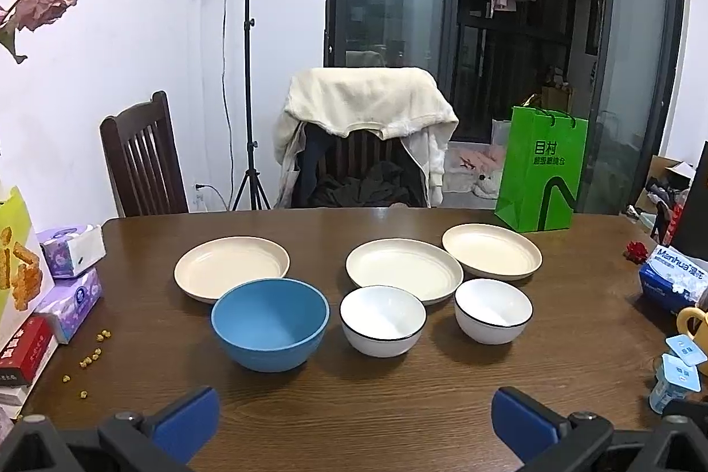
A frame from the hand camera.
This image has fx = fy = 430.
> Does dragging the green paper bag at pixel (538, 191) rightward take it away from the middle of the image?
yes
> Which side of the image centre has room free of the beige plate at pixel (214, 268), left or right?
right
